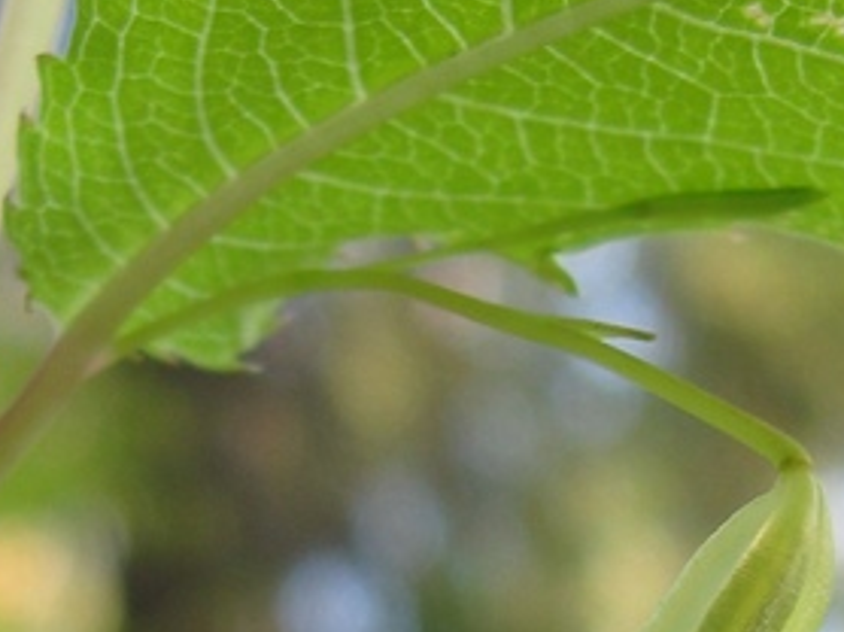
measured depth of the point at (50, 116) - 0.09 m.
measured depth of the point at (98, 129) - 0.09 m.
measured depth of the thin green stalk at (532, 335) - 0.08 m.
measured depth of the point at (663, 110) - 0.09 m.
